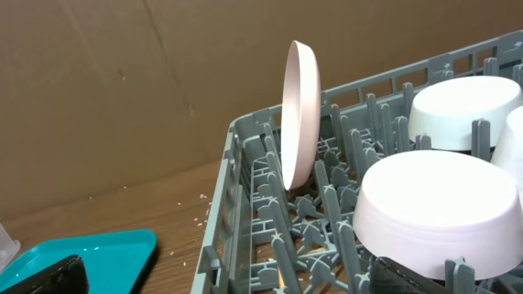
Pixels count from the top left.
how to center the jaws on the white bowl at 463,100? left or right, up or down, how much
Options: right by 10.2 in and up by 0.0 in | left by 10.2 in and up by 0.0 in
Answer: right by 10.2 in and up by 0.0 in
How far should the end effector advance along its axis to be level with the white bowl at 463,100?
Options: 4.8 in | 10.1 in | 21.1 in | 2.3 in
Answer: 10.1 in
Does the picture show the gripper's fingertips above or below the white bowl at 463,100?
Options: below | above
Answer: below
